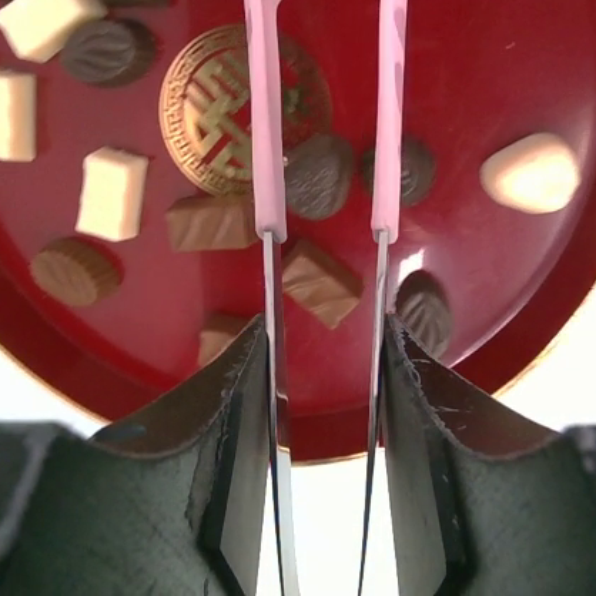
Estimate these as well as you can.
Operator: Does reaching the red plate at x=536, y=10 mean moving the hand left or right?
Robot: Right.
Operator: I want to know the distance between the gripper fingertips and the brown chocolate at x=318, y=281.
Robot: ~7.9 cm.
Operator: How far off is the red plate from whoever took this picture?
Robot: ~20.1 cm.
